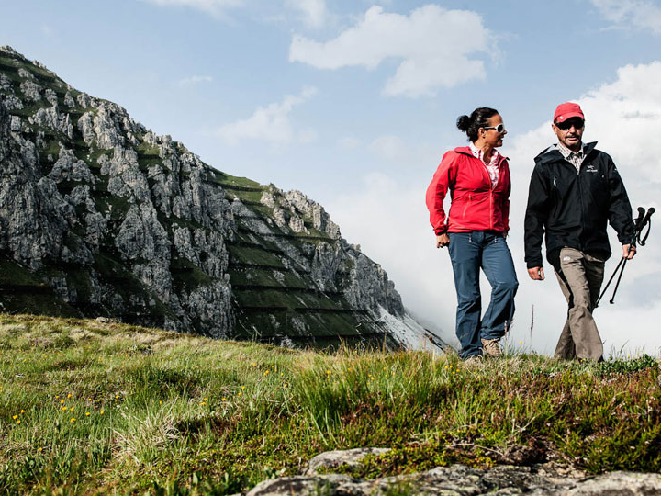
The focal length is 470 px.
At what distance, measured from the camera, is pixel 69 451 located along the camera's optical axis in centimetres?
455

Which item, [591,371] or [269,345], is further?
[269,345]

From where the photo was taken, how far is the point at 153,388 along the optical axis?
25.6 ft

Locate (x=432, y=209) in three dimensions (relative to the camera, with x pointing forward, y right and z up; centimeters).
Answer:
(789, 175, 65)

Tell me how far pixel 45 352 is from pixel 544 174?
14.5 meters

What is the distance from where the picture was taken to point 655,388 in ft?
12.2

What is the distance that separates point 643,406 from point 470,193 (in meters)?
4.83

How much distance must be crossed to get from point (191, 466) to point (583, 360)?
531 centimetres

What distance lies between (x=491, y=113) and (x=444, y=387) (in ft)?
17.3

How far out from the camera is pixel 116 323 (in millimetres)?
23420

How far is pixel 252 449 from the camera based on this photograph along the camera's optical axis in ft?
12.5

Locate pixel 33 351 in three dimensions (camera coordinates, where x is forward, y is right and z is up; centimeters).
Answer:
(1466, -884, -309)

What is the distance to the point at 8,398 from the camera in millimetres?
7298

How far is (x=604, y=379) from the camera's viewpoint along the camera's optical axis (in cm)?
468

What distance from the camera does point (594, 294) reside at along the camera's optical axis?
7.45 metres

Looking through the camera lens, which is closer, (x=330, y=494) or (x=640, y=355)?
(x=330, y=494)

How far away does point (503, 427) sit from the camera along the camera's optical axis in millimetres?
3388

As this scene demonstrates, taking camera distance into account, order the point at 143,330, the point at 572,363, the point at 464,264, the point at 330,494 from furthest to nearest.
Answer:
the point at 143,330 → the point at 464,264 → the point at 572,363 → the point at 330,494

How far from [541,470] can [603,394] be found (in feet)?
3.98

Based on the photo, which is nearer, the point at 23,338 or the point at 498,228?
the point at 498,228

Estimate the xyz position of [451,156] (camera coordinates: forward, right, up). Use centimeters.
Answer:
(788, 206, 155)

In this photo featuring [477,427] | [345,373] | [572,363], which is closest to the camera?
[477,427]

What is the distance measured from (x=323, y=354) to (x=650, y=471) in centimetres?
523
